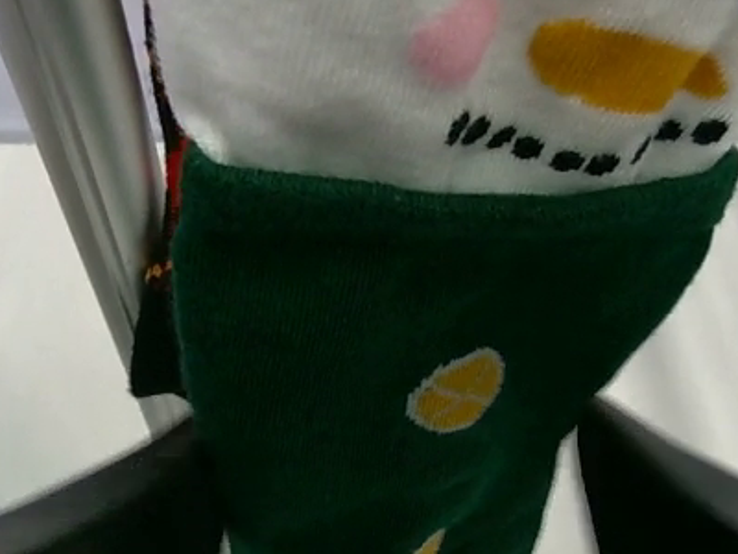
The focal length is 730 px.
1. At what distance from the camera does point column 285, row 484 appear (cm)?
~10.8 centimeters
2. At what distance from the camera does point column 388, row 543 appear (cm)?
~12.3 centimeters
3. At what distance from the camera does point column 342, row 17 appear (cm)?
~6.5 centimeters
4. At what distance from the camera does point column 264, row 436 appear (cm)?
~10.0 centimeters
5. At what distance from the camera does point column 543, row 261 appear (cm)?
~8.6 centimeters
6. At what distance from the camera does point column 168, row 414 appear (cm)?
~22.2 centimeters
